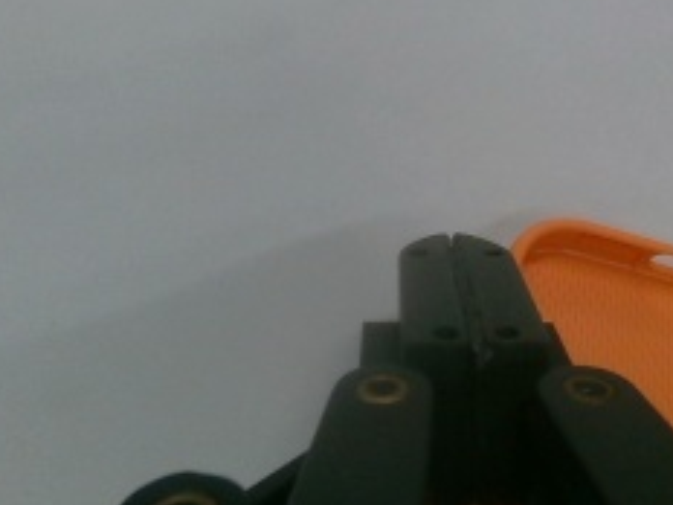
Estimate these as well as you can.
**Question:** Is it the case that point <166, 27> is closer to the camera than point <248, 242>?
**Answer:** No.

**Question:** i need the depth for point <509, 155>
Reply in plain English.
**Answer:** It's about 14.0 centimeters away.

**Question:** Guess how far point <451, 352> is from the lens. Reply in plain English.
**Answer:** 7.5 centimeters or so.

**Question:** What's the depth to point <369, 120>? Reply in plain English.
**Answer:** I'd say 14.1 centimeters.

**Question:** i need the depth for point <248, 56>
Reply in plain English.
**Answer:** It's about 14.7 centimeters away.

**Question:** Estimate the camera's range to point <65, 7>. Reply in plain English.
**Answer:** 14.9 centimeters from the camera.

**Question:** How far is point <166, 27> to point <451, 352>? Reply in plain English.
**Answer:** Around 11.1 centimeters, point to point.

